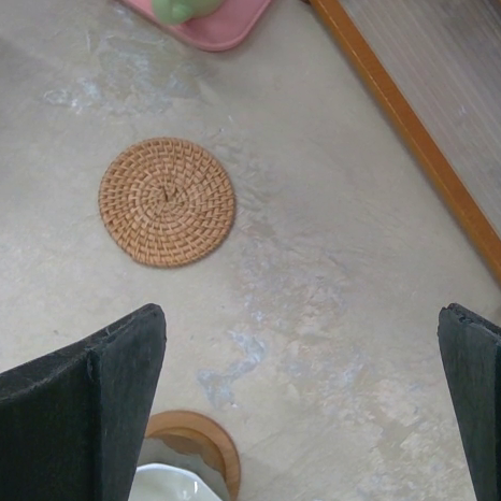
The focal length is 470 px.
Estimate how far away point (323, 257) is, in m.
0.37
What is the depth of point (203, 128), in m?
0.37
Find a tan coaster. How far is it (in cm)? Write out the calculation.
Pixel: (166, 192)
Edges: (138, 144), (196, 259)
Apparent size = sqrt((196 - 138)^2 + (259 - 144)^2) = 129 px
Actual size ≈ 9.9 cm
Distance = focal length * actual size / apparent size = 470 * 9.9 / 129 = 36.1 cm
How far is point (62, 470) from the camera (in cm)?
8.7
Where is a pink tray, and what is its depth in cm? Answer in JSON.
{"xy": [216, 31], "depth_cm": 37.6}
